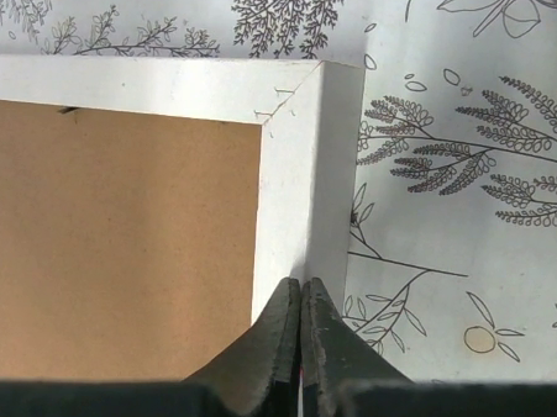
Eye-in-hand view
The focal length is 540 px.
> Estimate how far the brown backing board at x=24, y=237 sits to the left or right of the gripper tips. Answer in centimeters. Count left as positive.
12.2
> What's the remaining forward stroke to the brown backing board in centimeters?
6.3
